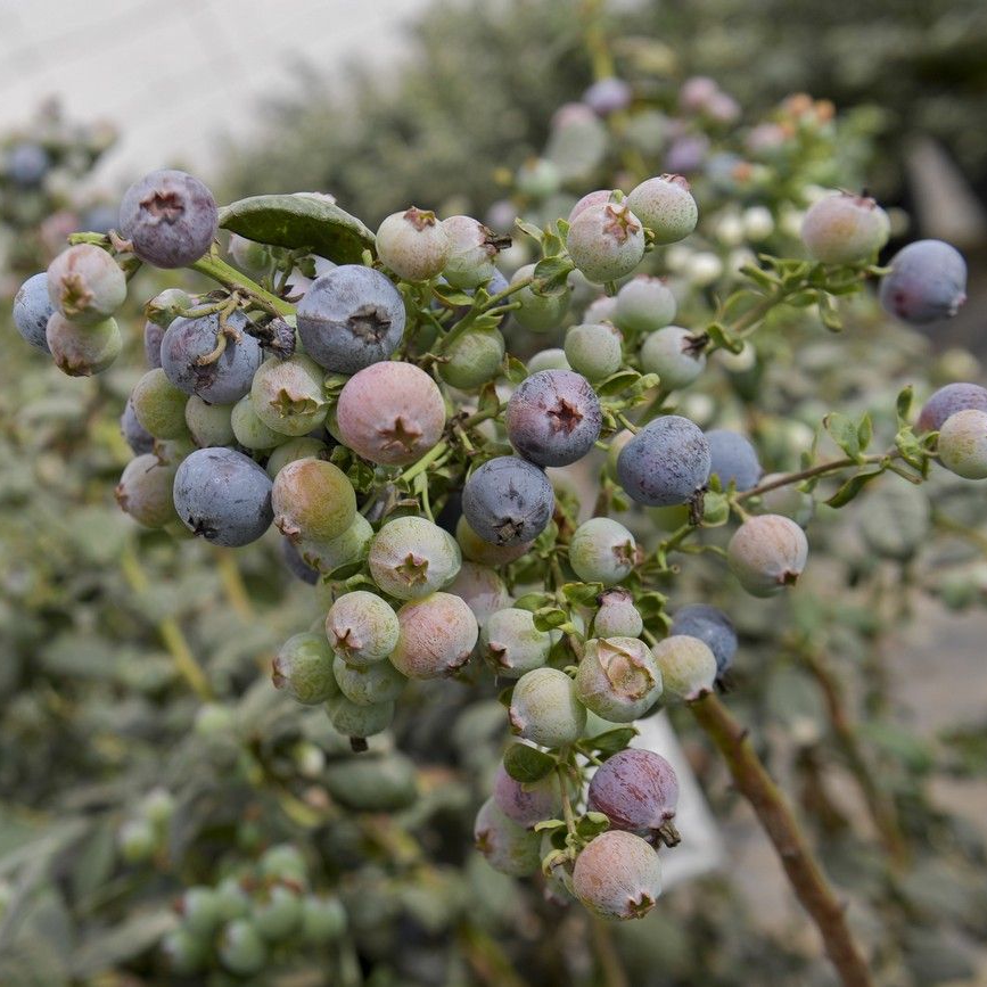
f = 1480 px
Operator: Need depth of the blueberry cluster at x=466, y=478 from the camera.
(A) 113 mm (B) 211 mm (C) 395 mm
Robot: (B) 211 mm
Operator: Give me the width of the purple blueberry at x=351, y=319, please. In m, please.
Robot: 0.014 m.
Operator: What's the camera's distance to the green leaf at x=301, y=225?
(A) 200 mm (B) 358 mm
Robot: (A) 200 mm
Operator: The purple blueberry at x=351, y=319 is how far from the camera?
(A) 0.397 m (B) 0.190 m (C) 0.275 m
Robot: (B) 0.190 m
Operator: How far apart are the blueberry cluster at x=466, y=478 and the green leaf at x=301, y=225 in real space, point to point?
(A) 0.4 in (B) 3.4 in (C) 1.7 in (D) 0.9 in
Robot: (C) 1.7 in
